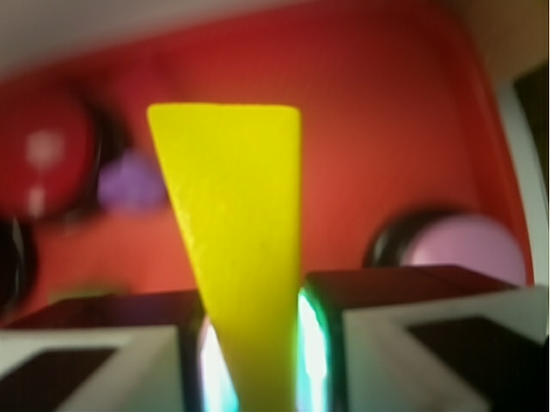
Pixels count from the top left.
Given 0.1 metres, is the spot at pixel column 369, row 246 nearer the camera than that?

No.

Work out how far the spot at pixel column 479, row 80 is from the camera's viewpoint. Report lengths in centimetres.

15.2 centimetres.

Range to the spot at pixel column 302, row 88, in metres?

0.167 metres.

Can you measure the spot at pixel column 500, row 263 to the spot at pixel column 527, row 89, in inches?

5.1 inches.

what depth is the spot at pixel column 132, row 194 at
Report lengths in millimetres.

147 millimetres.

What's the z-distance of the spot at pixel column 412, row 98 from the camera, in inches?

6.6 inches.

